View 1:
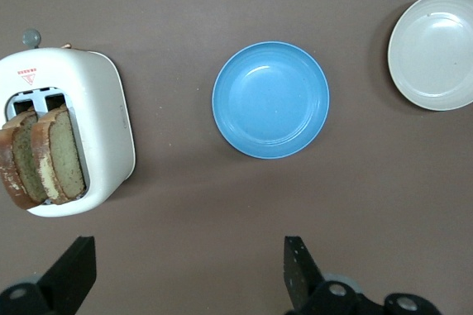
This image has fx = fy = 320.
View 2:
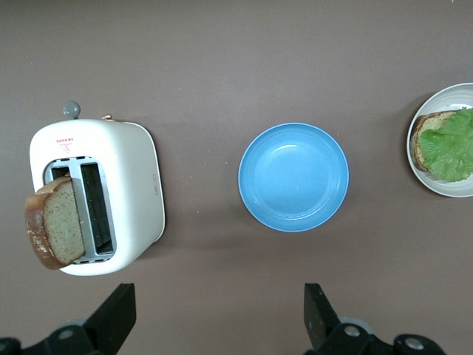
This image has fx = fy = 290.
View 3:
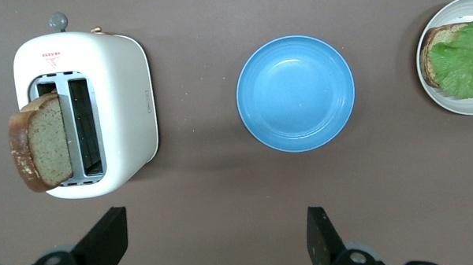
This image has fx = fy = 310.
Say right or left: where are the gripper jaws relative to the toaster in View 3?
right
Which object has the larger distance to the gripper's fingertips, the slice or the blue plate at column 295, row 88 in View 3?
the blue plate
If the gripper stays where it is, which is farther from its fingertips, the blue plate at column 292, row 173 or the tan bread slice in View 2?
the blue plate
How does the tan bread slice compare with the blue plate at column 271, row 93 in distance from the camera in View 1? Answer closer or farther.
closer
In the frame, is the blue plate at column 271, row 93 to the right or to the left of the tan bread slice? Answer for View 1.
right
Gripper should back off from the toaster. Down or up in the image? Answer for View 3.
down
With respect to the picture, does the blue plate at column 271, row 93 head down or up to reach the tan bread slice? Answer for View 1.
down
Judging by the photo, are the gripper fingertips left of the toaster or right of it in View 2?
right
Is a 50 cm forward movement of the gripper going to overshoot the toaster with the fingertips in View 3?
yes
